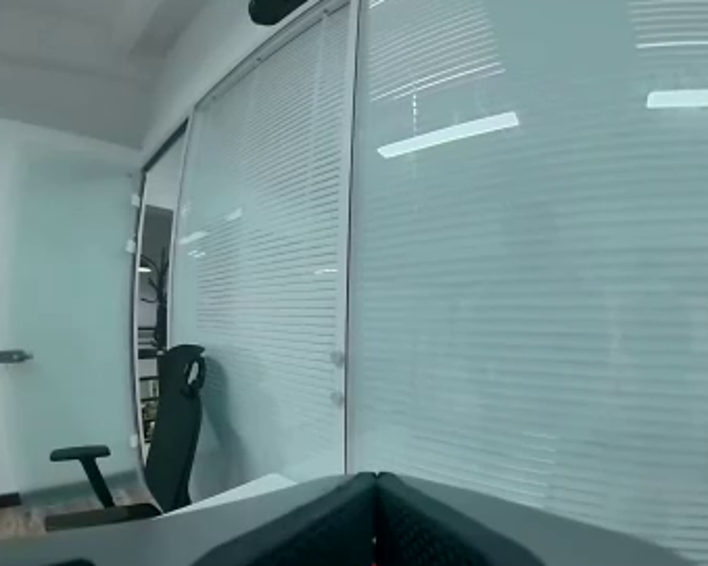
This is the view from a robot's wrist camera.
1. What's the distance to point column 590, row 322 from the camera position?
40.6 centimeters
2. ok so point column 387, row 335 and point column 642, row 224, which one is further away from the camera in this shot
Point column 387, row 335
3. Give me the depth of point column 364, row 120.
75.7 centimeters
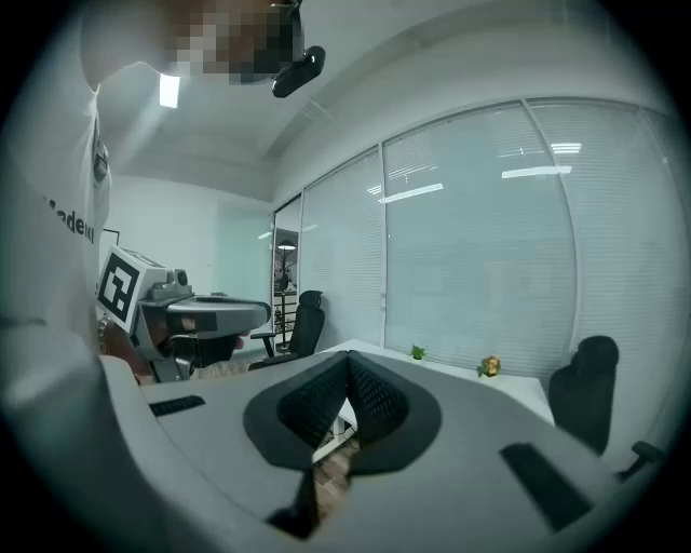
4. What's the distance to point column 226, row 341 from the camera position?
14.3 centimeters
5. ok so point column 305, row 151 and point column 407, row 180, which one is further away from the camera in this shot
Point column 305, row 151
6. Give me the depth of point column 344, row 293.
129.0 centimeters
